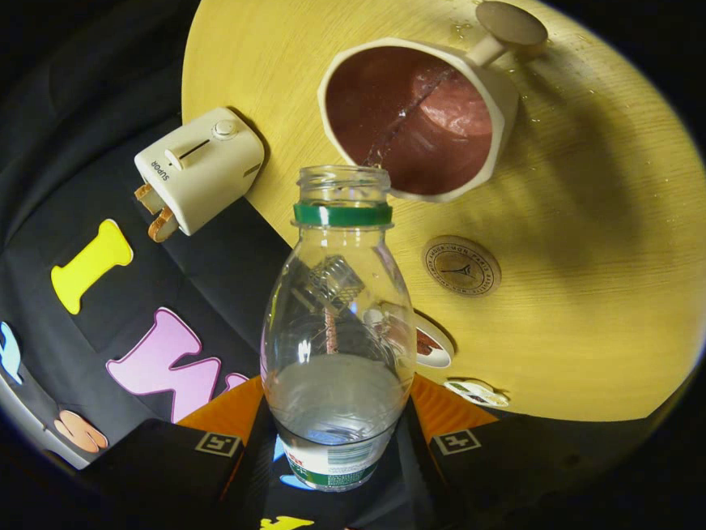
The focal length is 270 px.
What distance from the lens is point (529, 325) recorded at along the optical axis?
0.279 m

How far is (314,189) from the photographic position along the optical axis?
8.4cm

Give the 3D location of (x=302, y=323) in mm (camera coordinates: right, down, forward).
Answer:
(-17, 22, 85)

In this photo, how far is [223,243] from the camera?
1.922 ft

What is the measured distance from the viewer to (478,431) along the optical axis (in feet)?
0.226

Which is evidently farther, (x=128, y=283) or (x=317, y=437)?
(x=128, y=283)

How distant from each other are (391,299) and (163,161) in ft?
1.102

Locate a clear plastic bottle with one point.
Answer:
(338, 344)

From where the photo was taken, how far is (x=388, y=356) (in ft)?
0.292

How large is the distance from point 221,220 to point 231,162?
1.126 feet

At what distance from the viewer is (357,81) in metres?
0.107

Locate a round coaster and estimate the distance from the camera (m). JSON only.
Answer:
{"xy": [461, 266], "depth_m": 0.291}

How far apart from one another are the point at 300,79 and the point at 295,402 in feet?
1.018

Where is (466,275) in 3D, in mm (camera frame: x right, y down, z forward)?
(136, 14, 297)

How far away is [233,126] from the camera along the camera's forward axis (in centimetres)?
29.1

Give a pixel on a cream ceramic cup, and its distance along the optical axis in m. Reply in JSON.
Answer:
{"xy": [418, 117], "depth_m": 0.162}

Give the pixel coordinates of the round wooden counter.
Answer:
(584, 288)

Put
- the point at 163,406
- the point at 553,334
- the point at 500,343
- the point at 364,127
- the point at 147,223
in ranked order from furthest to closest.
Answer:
1. the point at 147,223
2. the point at 163,406
3. the point at 500,343
4. the point at 553,334
5. the point at 364,127

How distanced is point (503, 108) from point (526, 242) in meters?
0.171

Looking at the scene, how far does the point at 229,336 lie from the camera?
1.778 ft

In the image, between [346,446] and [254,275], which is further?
[254,275]
